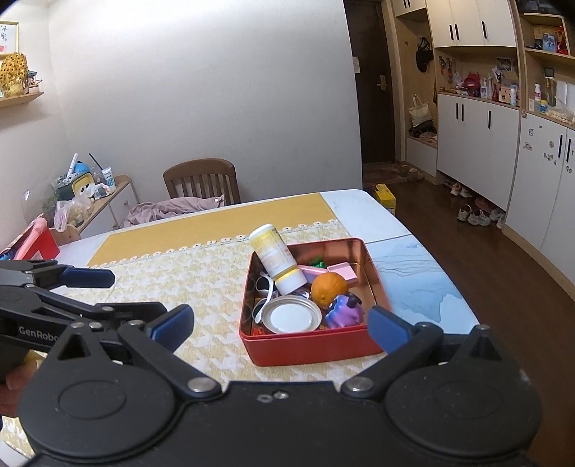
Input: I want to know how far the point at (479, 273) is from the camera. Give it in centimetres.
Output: 130.2 cm
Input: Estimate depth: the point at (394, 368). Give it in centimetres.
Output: 6.2 cm
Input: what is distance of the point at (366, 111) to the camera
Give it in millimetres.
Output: 2678 mm
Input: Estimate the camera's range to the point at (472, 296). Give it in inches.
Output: 46.5 in
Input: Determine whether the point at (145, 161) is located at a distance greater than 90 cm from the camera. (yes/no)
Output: yes
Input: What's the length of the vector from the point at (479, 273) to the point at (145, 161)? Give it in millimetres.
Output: 2029 mm
